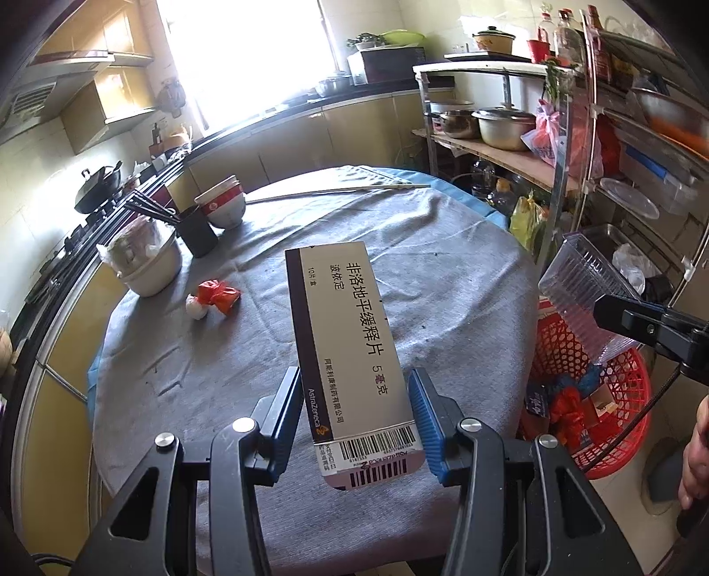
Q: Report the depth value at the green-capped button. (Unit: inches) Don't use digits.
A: Not in the image
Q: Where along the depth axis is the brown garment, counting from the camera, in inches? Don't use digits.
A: Not in the image
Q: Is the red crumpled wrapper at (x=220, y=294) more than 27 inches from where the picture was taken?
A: Nope
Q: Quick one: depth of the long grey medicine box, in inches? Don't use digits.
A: Five inches
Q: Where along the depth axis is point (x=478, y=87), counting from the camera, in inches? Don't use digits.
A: Forty inches
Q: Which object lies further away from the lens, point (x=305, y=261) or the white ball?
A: The white ball
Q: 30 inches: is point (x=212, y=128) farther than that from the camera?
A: Yep
